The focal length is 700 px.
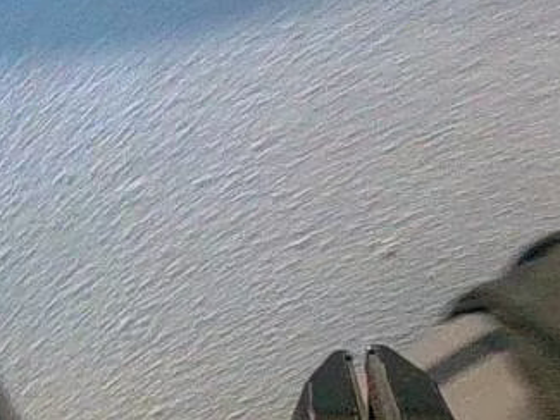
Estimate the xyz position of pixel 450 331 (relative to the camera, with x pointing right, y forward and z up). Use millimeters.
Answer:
(54, 217, -38)

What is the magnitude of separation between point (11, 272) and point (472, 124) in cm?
24.7

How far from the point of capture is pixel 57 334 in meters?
0.343

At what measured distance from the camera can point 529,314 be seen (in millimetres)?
207

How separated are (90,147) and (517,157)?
0.227m

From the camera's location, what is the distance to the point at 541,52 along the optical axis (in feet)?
1.253

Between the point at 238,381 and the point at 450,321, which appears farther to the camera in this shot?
the point at 238,381

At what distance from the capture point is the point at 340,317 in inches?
14.85

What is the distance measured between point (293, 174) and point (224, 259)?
0.055 meters

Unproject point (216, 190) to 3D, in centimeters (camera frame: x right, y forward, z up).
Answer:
(-3.2, 35.0, 0.9)

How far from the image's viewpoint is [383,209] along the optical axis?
373mm

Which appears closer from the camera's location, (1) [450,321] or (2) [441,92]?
(1) [450,321]

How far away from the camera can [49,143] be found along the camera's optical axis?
1.073ft

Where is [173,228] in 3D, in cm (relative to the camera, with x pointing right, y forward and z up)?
(-5.3, 34.9, -0.9)

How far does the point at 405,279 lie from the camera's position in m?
0.383

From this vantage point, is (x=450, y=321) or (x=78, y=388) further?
(x=78, y=388)

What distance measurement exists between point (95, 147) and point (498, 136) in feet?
0.693

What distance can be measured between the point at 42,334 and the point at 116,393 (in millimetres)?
49

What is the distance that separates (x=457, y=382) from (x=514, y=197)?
212 millimetres

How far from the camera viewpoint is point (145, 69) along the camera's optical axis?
0.331 m

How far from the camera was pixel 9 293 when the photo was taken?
33.4 centimetres
